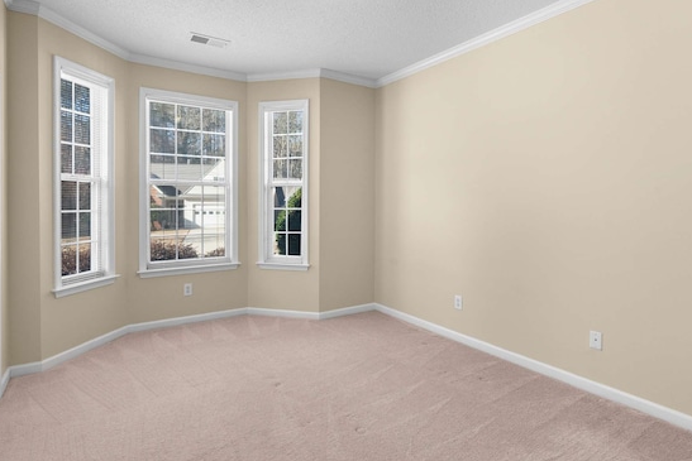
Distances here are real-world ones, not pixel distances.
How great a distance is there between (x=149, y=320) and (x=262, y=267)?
4.25 ft

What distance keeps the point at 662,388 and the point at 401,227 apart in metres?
2.65

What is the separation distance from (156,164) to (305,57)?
188 cm

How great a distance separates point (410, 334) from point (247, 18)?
321 centimetres

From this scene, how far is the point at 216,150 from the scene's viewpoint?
15.5 feet

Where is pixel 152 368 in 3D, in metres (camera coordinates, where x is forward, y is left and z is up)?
(3.34, 1.54, -1.09)

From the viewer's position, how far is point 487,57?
12.3 ft

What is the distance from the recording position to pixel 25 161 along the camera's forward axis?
3.05 meters

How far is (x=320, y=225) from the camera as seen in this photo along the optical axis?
15.6ft

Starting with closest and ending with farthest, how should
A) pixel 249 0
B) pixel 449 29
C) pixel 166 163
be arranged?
pixel 249 0
pixel 449 29
pixel 166 163

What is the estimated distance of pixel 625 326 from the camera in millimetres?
2885

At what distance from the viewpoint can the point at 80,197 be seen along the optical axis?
3.67 metres

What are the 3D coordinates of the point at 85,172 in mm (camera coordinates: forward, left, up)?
(3709, 2325, 520)

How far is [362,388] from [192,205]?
2740 millimetres

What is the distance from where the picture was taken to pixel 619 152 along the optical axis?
9.47 feet

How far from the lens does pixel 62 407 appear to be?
266 cm

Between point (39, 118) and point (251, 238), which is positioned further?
point (251, 238)

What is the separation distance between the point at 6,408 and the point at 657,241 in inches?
164

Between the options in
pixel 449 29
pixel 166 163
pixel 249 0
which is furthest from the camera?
pixel 166 163

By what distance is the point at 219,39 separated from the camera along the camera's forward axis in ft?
12.3

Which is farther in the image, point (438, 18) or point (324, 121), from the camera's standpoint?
point (324, 121)

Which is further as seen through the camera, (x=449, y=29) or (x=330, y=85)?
(x=330, y=85)

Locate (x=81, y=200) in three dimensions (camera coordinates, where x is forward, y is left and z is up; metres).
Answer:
(3.69, 2.35, 0.27)
